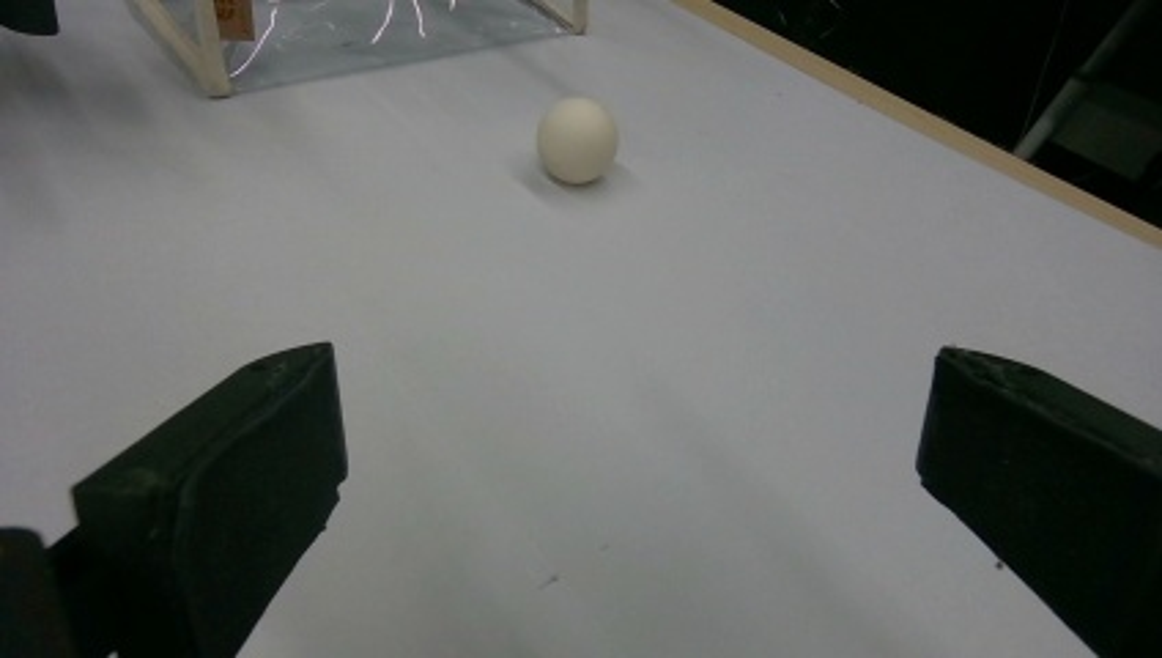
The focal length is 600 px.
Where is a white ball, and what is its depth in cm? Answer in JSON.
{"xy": [579, 130], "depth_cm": 27.5}
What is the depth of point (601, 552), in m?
0.17
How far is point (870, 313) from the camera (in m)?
0.26
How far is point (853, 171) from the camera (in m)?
0.35
